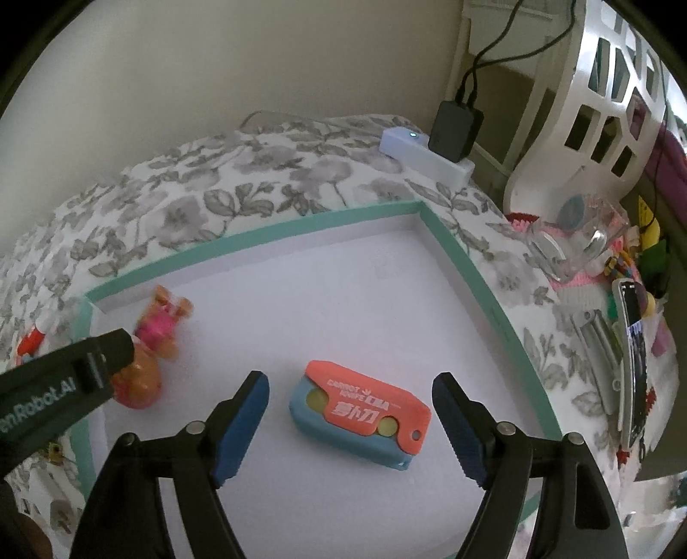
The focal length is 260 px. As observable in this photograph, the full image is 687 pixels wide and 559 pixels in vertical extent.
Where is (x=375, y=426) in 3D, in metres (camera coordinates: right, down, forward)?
(0.014, 0.060, 0.119)

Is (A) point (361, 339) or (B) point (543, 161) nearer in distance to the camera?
(A) point (361, 339)

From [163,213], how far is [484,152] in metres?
0.454

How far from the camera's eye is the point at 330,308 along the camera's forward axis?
0.176m

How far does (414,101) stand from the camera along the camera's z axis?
0.391 metres

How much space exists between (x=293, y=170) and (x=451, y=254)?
19.0cm

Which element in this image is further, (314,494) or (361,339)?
(361,339)

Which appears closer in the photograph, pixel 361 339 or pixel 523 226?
pixel 361 339

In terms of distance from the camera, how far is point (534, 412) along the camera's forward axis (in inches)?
5.16

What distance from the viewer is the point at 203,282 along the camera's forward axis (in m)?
0.177

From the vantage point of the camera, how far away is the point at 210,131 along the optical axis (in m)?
0.333

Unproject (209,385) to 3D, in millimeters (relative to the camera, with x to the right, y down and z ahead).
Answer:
(-85, 51, 141)

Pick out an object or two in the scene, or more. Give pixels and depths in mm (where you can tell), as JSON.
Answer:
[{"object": "white basket", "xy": [601, 108]}, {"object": "white power strip", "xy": [425, 151], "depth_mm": 260}, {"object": "clear container", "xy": [580, 241]}, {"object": "toy dog", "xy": [150, 344], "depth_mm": 121}, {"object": "coral-and-blue carrot knife", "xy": [361, 413], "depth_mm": 121}, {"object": "tray", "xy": [258, 250], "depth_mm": 183}]

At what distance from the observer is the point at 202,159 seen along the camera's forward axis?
0.908ft

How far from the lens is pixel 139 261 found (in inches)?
7.30

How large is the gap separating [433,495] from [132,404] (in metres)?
0.181

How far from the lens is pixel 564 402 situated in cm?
14.8

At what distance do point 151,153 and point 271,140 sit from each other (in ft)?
0.791
